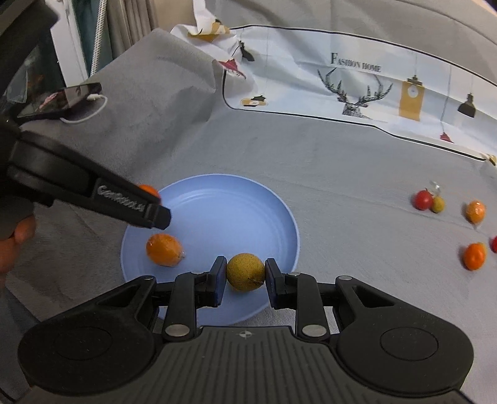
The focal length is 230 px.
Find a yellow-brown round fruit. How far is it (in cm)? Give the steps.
Pixel: (245, 272)
Edge pixels: (245, 253), (245, 292)
Apparent size = 292 - 253 = 39 px
Physical size ~ 2.4 cm
Depth = focal length * physical size / apparent size = 230 * 2.4 / 39 = 14.2 cm
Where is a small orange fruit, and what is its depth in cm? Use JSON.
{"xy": [164, 249], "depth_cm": 23.0}
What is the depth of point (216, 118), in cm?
46.1
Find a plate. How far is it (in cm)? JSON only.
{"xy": [224, 199], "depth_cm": 30.1}
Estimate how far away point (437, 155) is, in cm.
35.6
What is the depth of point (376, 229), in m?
0.271
